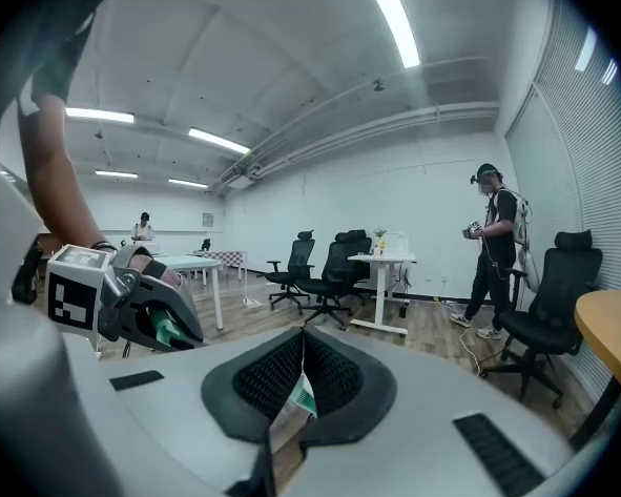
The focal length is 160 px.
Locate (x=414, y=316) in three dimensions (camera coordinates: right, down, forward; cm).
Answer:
(128.9, 83.9, 167.7)

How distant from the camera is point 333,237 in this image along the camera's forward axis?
309.5 cm

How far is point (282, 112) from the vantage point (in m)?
2.721

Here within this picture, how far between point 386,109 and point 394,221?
6.658 ft

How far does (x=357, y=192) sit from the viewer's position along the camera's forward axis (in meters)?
2.785

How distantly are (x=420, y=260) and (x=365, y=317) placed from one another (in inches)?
51.62

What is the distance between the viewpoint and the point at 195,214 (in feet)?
16.206

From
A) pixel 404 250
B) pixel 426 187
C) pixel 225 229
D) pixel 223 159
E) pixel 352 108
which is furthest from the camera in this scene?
pixel 225 229

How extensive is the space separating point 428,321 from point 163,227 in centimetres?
695.1

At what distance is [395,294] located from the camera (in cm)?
239.4

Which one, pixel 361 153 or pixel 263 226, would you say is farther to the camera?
pixel 263 226

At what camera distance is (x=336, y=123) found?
2.813 metres

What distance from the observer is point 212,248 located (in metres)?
5.522

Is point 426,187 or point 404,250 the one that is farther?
point 426,187

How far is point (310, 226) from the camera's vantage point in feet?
11.229

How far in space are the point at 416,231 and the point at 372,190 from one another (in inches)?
40.26

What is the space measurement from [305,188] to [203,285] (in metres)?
3.223

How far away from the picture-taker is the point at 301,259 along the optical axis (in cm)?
247.7

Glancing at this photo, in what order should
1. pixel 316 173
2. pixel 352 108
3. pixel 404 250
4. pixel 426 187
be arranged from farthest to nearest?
pixel 316 173
pixel 352 108
pixel 426 187
pixel 404 250

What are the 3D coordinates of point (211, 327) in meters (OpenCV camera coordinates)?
(-1.101, 0.888, 1.483)

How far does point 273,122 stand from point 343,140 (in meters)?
1.751

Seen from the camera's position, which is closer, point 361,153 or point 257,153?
point 361,153

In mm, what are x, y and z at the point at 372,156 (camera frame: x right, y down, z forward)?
(1152, -1703, 2586)
